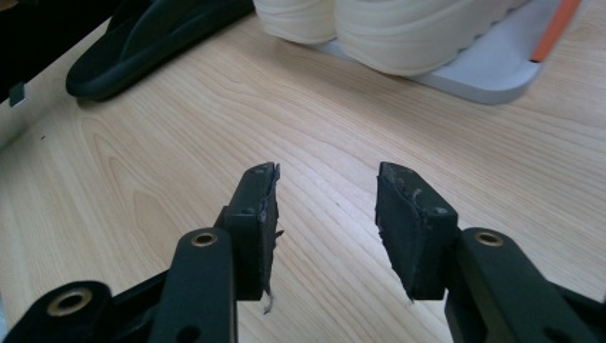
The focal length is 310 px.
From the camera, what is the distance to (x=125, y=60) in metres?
0.32

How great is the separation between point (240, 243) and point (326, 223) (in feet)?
0.39

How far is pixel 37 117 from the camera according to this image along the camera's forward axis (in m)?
0.36

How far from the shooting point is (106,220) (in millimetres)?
246

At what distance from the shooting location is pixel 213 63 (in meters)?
0.31

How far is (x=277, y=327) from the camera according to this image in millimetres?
168

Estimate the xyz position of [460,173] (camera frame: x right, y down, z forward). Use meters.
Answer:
(0.092, 0.001, 0.179)

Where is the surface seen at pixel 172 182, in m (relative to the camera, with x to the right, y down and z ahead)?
(-0.103, 0.009, 0.245)

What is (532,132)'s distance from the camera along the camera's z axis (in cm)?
17.9

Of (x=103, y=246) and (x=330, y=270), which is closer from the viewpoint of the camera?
(x=330, y=270)

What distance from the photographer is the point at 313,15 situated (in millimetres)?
228

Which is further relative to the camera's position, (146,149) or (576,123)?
(146,149)

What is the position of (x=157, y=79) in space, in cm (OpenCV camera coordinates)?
(-15.2, -9.7, 32.5)

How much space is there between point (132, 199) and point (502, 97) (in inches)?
10.83

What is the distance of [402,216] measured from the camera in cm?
8.3

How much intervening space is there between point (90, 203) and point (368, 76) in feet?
0.83

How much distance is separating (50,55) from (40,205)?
280 mm

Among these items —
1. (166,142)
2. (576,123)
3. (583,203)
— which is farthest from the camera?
(166,142)

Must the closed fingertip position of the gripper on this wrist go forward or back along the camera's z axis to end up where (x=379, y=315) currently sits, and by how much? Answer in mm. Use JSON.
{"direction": "forward", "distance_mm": 44}

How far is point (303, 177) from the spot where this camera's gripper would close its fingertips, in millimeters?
98

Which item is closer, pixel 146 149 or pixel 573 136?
pixel 573 136

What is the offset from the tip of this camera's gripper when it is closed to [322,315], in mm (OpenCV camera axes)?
(2, 70, 52)

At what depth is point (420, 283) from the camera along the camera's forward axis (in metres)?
0.08

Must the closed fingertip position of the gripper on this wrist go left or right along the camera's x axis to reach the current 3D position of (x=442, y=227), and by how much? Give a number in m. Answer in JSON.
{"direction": "right", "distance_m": 0.023}

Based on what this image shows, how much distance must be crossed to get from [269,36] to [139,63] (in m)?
0.14

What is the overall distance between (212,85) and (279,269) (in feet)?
0.62

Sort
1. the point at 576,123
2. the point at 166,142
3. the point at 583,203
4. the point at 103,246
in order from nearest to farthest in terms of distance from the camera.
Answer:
the point at 583,203, the point at 576,123, the point at 103,246, the point at 166,142
